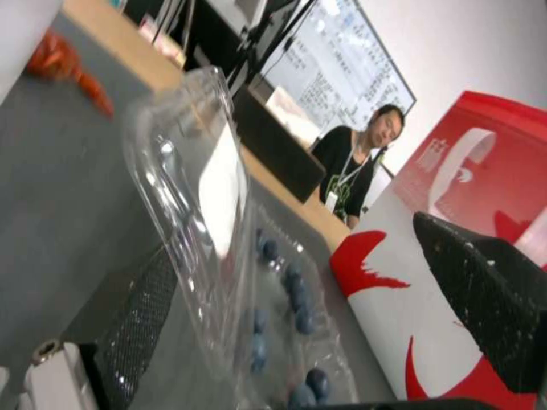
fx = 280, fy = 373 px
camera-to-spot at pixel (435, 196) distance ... 34.2 centimeters.
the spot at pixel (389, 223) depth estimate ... 40.8 centimeters.
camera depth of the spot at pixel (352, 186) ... 205.4 centimeters.
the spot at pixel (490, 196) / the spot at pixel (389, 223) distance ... 12.7 centimeters.
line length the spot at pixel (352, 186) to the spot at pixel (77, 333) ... 208.9 centimeters.
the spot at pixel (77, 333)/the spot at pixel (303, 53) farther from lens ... The spot at pixel (303, 53).
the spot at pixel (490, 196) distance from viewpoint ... 30.6 centimeters.
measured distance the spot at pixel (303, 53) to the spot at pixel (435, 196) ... 227.4 centimeters.
